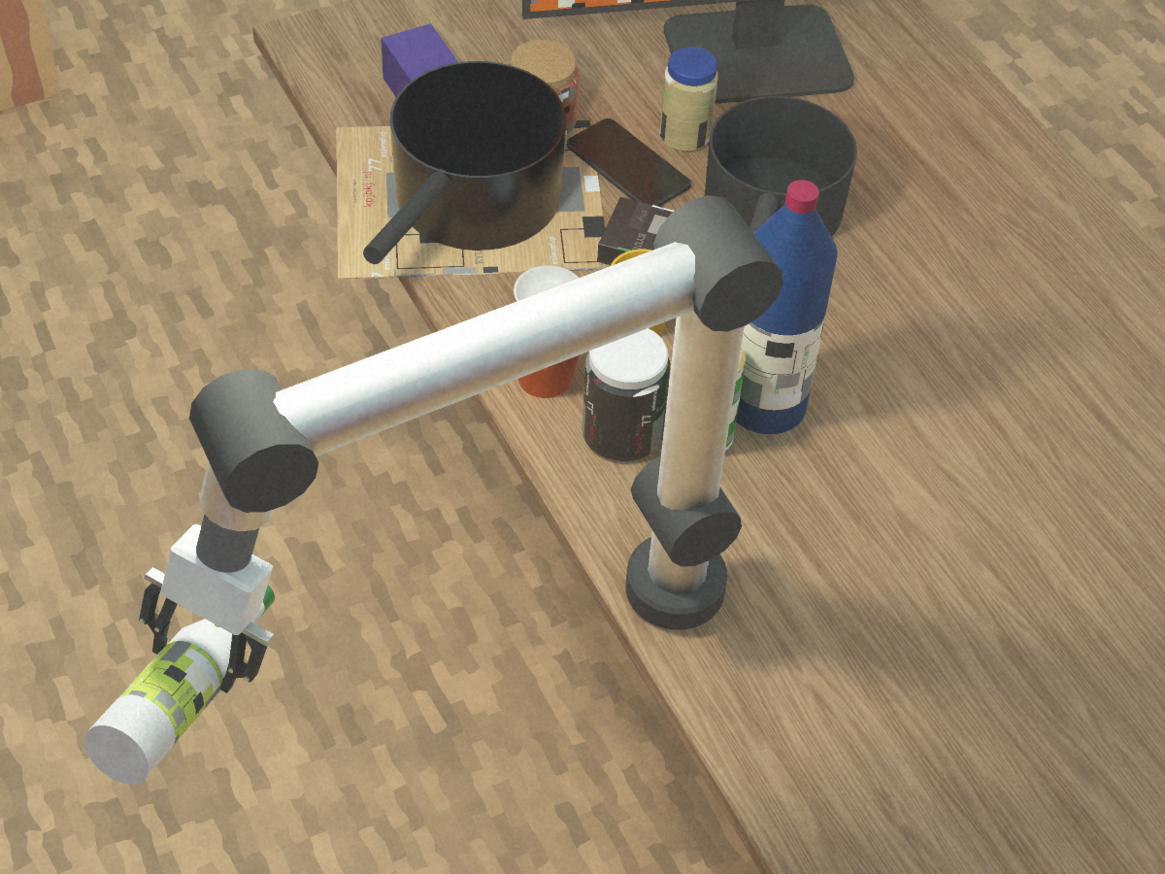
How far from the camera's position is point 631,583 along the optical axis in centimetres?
186.2

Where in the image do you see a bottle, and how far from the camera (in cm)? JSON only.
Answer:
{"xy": [162, 701], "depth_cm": 155.5}

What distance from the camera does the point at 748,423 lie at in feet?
6.657

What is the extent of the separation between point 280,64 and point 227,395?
104.6cm

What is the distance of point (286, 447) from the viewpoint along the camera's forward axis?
1.422 meters

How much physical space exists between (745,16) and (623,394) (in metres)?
0.698

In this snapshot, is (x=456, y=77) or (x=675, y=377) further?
(x=456, y=77)

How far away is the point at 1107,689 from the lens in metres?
1.845

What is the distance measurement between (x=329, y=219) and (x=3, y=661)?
3.051 feet

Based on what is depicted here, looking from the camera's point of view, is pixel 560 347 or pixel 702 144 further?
pixel 702 144

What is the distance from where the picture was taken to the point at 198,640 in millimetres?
1614

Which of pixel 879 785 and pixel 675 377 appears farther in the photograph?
pixel 879 785

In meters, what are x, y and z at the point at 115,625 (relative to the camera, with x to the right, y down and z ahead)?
(-0.632, 0.255, 2.577)

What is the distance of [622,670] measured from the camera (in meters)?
2.564

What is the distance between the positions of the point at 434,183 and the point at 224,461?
28.92 inches

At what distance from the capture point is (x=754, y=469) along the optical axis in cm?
200.2

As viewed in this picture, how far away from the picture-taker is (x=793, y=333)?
1.913m

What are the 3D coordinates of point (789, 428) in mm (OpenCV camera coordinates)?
(221, -9, 2036)

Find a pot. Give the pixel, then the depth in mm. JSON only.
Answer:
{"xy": [780, 157], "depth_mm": 2307}
